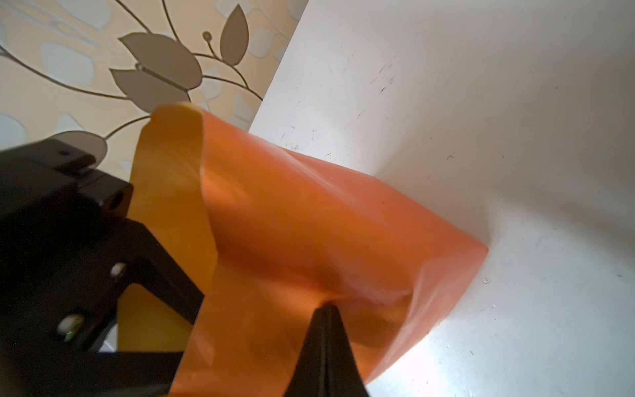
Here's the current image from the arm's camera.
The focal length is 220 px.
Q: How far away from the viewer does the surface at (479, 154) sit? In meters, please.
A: 0.204 meters
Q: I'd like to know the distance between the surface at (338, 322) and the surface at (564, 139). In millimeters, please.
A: 214 millimeters
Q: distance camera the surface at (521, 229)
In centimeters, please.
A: 17.5 centimeters
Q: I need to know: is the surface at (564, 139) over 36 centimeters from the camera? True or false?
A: False
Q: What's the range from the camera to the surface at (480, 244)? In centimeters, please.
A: 17.9 centimeters
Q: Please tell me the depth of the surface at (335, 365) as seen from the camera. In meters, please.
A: 0.066 meters
